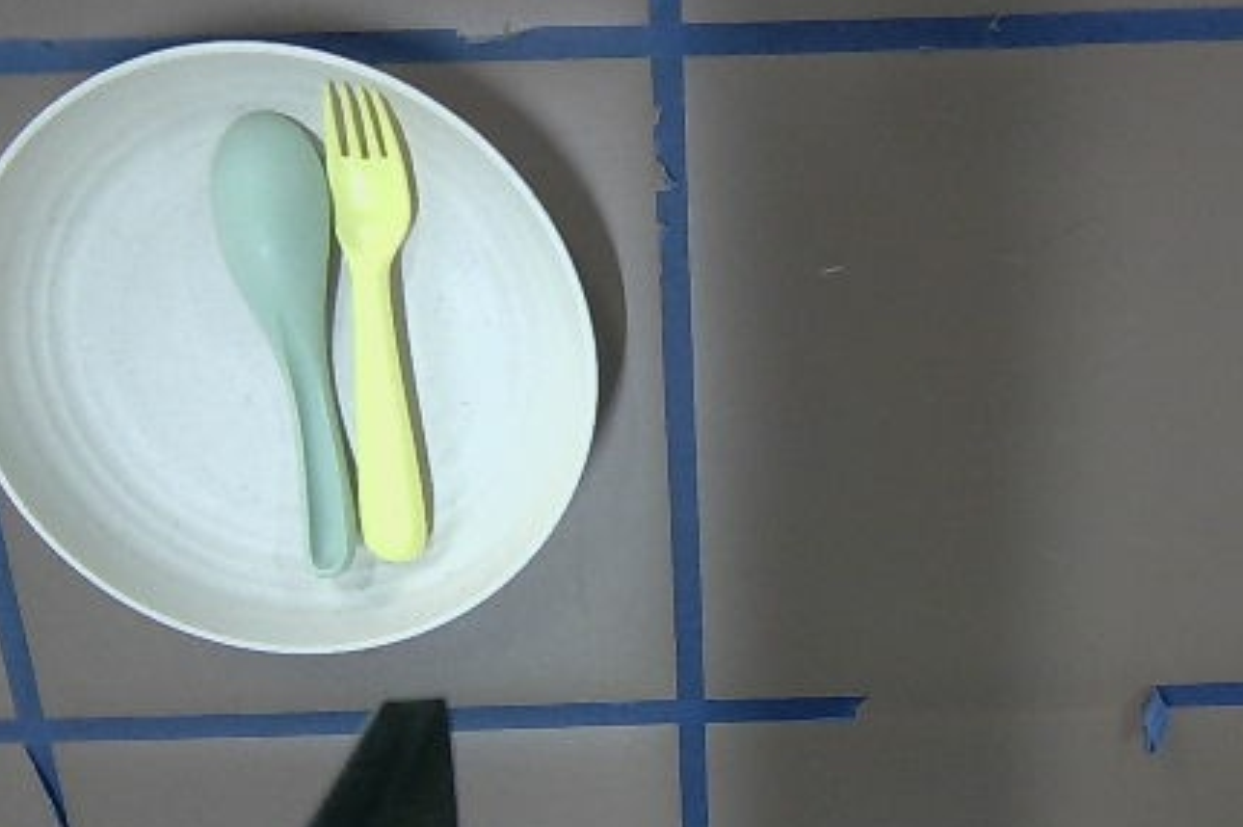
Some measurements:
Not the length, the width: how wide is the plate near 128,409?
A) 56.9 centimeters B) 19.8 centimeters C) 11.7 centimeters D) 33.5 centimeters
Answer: B)
